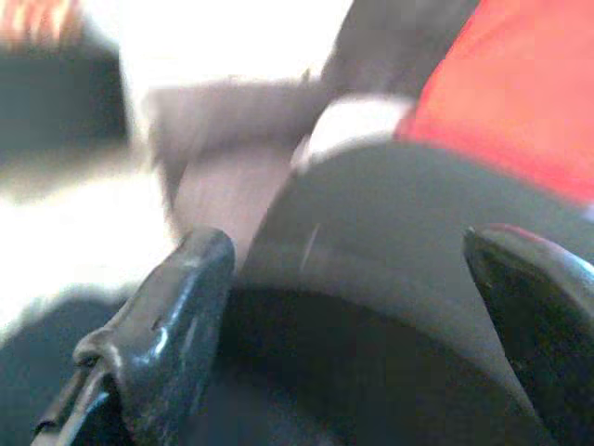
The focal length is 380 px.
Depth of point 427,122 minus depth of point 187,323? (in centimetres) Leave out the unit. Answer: 63.3
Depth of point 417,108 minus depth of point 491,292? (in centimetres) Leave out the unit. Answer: 63.7
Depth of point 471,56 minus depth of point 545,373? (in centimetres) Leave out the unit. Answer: 65.4
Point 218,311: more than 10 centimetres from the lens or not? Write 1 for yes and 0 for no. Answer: 0
